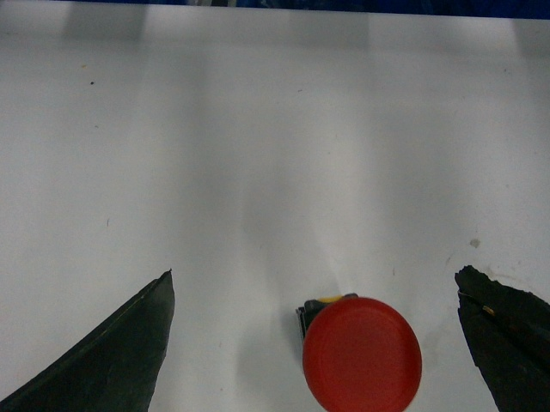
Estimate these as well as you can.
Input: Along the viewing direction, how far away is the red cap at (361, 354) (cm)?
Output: about 10.7 cm
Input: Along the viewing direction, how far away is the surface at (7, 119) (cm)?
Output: about 21.1 cm
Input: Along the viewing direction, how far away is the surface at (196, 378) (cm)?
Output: about 17.1 cm
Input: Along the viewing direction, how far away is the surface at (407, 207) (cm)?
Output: about 20.1 cm
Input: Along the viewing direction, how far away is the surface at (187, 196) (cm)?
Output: about 19.9 cm
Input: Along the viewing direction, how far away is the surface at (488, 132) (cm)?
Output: about 21.8 cm
